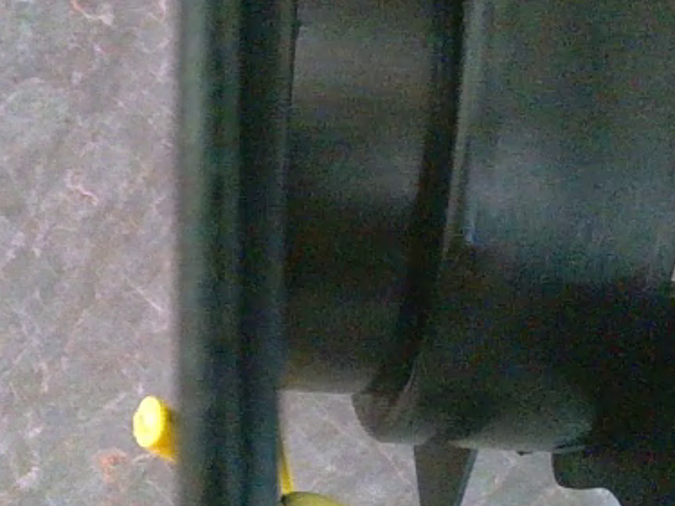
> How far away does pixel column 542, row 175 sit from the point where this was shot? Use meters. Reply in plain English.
Seen from the camera, pixel column 542, row 175 lies at a depth of 0.093 m.
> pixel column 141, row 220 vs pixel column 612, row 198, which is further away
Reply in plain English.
Of pixel column 141, row 220 and pixel column 612, row 198, the camera is farther from pixel column 141, row 220.
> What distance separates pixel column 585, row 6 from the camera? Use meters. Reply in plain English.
The distance between the camera and pixel column 585, row 6 comes out to 0.093 m.
